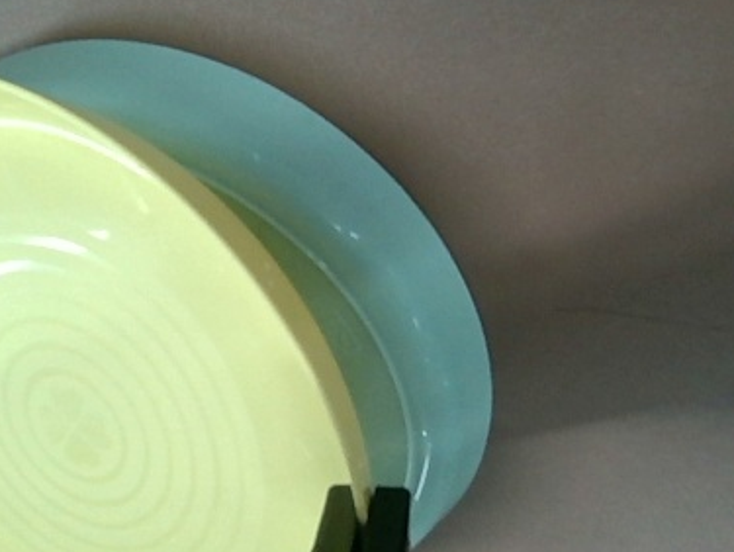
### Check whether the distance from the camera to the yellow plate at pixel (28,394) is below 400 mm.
Yes.

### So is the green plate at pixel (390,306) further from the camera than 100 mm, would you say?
Yes.

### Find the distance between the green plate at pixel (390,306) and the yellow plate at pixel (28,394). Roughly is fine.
100 mm.

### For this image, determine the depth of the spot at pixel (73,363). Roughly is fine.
193 mm.

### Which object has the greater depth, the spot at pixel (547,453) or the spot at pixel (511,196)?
The spot at pixel (547,453).

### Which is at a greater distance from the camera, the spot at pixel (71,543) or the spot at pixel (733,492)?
The spot at pixel (71,543).

